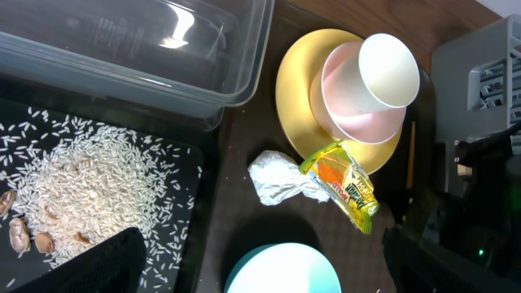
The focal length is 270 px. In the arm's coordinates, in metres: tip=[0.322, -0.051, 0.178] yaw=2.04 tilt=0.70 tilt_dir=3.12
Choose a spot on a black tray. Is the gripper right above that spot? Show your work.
Black tray: at (20, 94)
Going straight down, the gripper lands at: (193, 205)
Error right in the picture ≈ -0.148 m
Error up in the picture ≈ 0.094 m
Picture right, in the arm's axes = (cos(yaw), sin(yaw)) = (cos(2.04), sin(2.04)) = (-0.452, 0.892)
Picture up, in the arm's axes = (-sin(yaw), cos(yaw)) = (-0.892, -0.452)
Move = error right × picture right + error up × picture up = -0.148 × (-0.452, 0.892) + 0.094 × (-0.892, -0.452) = (-0.017, -0.175) m
Target = tip + move = (0.322, -0.051) + (-0.017, -0.175) = (0.305, -0.226) m
Length of the move = √((-0.017)² + (-0.175)²) = 0.176 m
Lined up (within 0.02 m)? 0.176 ≥ 0.02, so no
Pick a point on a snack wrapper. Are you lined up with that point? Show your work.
Snack wrapper: at (331, 168)
Going straight down, the gripper lands at: (193, 205)
Error right in the picture ≈ 0.134 m
Error up in the picture ≈ 0.040 m
Picture right, in the arm's axes = (cos(yaw), sin(yaw)) = (cos(2.04), sin(2.04)) = (-0.452, 0.892)
Picture up, in the arm's axes = (-sin(yaw), cos(yaw)) = (-0.892, -0.452)
Move = error right × picture right + error up × picture up = 0.134 × (-0.452, 0.892) + 0.040 × (-0.892, -0.452) = (-0.096, 0.101) m
Target = tip + move = (0.322, -0.051) + (-0.096, 0.101) = (0.226, 0.050) m
Length of the move = √((-0.096)² + 0.101²) = 0.139 m
Lined up (within 0.02 m)? 0.139 ≥ 0.02, so no
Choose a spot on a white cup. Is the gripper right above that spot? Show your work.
White cup: at (371, 85)
Going straight down, the gripper lands at: (193, 205)
Error right in the picture ≈ 0.148 m
Error up in the picture ≈ 0.115 m
Picture right, in the arm's axes = (cos(yaw), sin(yaw)) = (cos(2.04), sin(2.04)) = (-0.452, 0.892)
Picture up, in the arm's axes = (-sin(yaw), cos(yaw)) = (-0.892, -0.452)
Move = error right × picture right + error up × picture up = 0.148 × (-0.452, 0.892) + 0.115 × (-0.892, -0.452) = (-0.169, 0.080) m
Target = tip + move = (0.322, -0.051) + (-0.169, 0.080) = (0.153, 0.029) m
Length of the move = √((-0.169)² + 0.080²) = 0.187 m
Lined up (within 0.02 m)? 0.187 ≥ 0.02, so no
